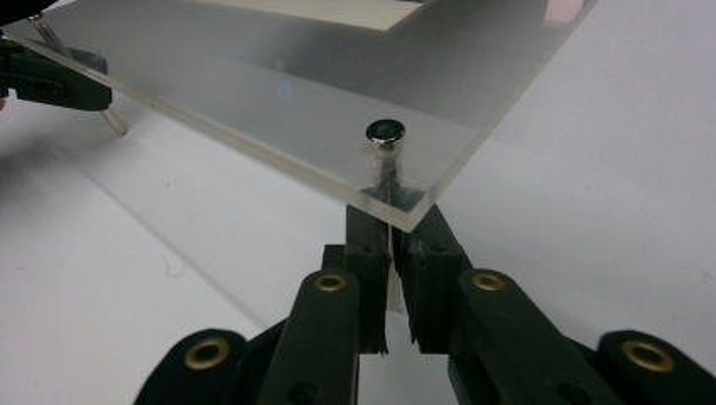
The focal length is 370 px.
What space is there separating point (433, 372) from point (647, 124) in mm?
125

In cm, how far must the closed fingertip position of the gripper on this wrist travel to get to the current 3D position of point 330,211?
4.9

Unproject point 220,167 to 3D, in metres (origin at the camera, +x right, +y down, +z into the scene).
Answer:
(-0.071, -0.018, 0.189)

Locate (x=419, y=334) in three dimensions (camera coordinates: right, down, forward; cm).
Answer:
(1.3, 2.7, 7.5)

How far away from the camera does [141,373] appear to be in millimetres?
136

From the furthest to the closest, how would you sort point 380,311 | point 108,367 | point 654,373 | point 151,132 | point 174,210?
1. point 151,132
2. point 174,210
3. point 108,367
4. point 380,311
5. point 654,373

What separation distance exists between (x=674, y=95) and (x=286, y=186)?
0.17 m

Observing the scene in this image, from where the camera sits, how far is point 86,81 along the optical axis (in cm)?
19.9

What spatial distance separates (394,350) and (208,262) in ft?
0.29

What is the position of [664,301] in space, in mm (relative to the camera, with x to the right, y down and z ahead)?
(91, 29, 108)

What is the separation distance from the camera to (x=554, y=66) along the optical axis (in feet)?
0.56

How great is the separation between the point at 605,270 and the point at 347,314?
0.10 m

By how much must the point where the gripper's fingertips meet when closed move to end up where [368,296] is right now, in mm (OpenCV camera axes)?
(-6, 13, -37)

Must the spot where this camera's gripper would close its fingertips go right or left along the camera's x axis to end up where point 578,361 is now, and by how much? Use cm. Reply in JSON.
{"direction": "right", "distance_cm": 2.1}

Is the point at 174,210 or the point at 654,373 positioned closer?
the point at 654,373

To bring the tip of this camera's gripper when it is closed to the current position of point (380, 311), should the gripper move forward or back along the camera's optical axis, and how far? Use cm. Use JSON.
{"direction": "back", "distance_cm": 3.6}

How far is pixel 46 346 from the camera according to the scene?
0.505ft

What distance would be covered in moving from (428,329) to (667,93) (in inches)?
5.90

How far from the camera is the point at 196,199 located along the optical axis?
18.1 centimetres

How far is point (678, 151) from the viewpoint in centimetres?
13.2

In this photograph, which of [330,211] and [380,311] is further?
[330,211]

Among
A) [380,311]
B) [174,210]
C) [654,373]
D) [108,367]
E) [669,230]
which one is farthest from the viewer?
[174,210]

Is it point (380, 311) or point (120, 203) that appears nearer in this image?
point (380, 311)

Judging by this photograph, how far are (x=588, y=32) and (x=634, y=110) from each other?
5.5 centimetres

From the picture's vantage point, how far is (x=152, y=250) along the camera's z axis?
169mm

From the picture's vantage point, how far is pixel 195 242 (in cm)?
16.6

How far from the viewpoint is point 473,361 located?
0.06 metres
